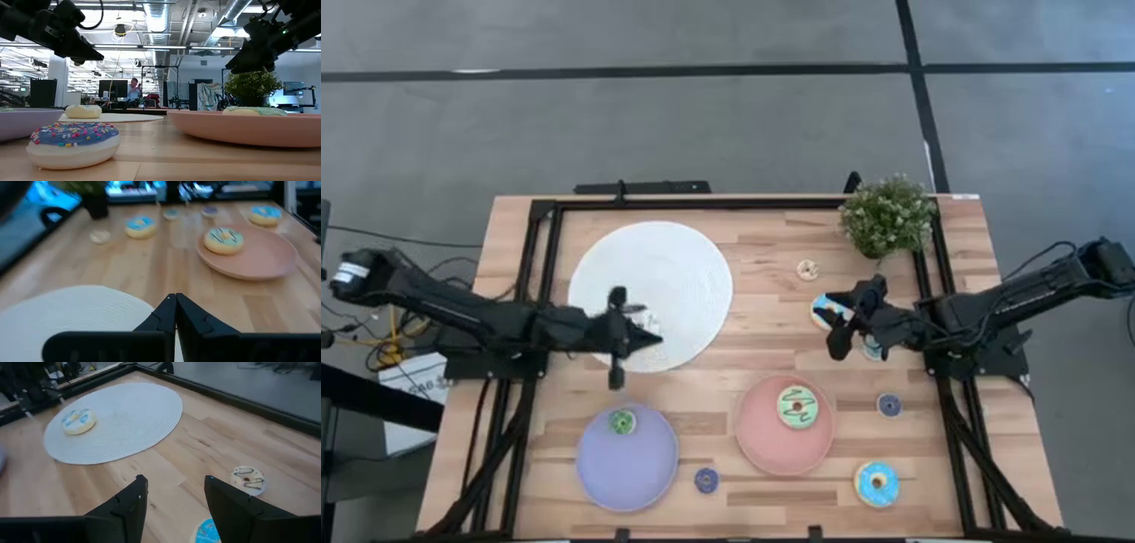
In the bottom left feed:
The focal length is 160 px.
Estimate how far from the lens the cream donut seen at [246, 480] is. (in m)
about 0.232 m
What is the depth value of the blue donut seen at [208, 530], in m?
about 0.181 m
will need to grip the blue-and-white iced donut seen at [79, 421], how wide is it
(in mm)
about 76 mm
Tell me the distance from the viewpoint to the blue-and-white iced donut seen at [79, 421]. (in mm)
about 384 mm
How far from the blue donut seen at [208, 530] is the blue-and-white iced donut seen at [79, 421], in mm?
about 360 mm
